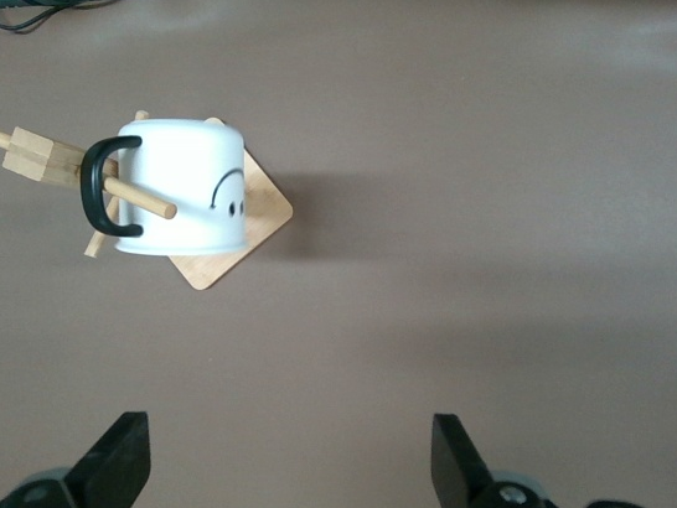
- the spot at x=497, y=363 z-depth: 0.59 metres
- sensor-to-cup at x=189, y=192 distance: 0.31 metres
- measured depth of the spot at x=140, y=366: 0.61 metres
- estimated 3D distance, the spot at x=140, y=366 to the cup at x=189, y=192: 0.39 metres
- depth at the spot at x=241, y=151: 0.34 metres
